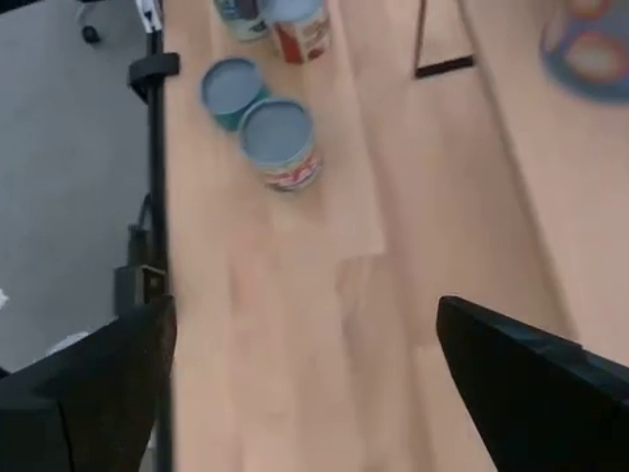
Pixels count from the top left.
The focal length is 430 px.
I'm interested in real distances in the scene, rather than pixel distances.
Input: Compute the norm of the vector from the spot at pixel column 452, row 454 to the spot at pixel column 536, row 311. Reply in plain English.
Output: Straight-line distance, the spot at pixel column 452, row 454 to the spot at pixel column 536, row 311: 11.9 cm.
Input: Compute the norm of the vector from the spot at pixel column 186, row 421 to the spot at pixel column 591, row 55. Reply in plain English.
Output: Straight-line distance, the spot at pixel column 186, row 421 to the spot at pixel column 591, row 55: 35.1 cm.
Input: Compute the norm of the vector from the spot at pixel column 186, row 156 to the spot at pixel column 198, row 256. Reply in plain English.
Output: Straight-line distance, the spot at pixel column 186, row 156 to the spot at pixel column 198, row 256: 10.6 cm.
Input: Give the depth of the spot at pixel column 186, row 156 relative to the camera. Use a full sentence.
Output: The camera sees the spot at pixel column 186, row 156 at a depth of 41.5 cm.
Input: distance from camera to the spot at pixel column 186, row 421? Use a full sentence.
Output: The depth of the spot at pixel column 186, row 421 is 33.8 cm.
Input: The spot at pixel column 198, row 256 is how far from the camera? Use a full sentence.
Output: Seen from the camera, the spot at pixel column 198, row 256 lies at a depth of 38.1 cm.
